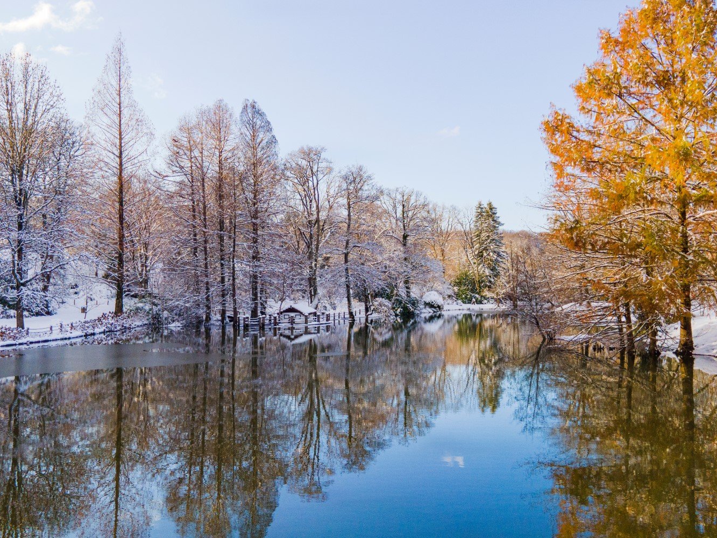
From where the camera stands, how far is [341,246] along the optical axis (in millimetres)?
37441

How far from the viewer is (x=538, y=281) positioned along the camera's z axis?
72.7 ft

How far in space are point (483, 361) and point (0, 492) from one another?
13014mm

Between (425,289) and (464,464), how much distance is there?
43184 mm

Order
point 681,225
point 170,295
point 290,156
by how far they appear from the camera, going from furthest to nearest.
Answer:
point 290,156 > point 170,295 > point 681,225

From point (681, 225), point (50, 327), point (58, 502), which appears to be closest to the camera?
point (58, 502)

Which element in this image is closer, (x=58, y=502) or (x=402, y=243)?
(x=58, y=502)

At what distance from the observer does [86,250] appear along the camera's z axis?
30.0m

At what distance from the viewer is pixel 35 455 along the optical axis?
6909 mm

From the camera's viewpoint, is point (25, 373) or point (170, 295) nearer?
point (25, 373)

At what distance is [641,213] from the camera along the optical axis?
12.2 metres

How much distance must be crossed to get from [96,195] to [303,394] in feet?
88.5

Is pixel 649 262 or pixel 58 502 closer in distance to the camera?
pixel 58 502

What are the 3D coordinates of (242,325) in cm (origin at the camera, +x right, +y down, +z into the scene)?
(-688, 336, 3045)

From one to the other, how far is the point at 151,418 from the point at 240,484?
357 centimetres

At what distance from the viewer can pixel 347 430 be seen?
8.18m

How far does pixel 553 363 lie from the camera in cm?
1521

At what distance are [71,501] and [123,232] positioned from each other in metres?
26.1

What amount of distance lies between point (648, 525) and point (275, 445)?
4.75 m

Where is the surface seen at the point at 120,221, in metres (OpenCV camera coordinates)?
(-13.19, -2.61, 28.58)

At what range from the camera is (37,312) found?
1060 inches

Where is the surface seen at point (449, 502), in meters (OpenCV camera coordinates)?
(1.00, 2.57, 5.52)

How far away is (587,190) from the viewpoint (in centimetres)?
1328
